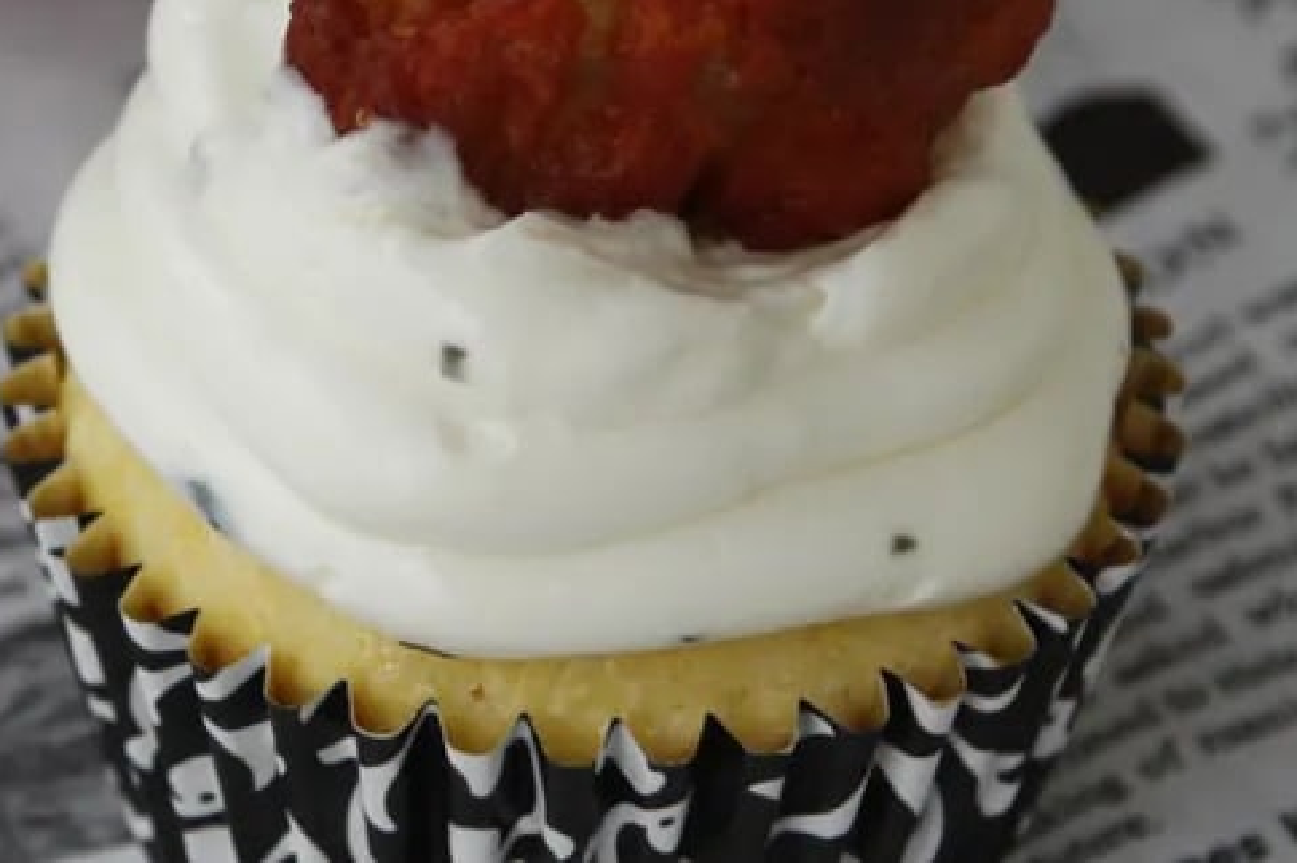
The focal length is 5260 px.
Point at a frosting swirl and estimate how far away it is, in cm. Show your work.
Location: (569, 365)
Edges: (49, 269), (1100, 462)
Size in the image = √((1100 − 49)² + (462 − 269)²) = 1069 px
True size ≈ 6.1 cm
Distance = focal length × true size / size in the image = 5260 × 6.1 / 1069 = 30.0 cm
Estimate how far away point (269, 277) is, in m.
0.301
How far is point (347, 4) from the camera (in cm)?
30.0
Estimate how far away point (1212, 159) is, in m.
0.390
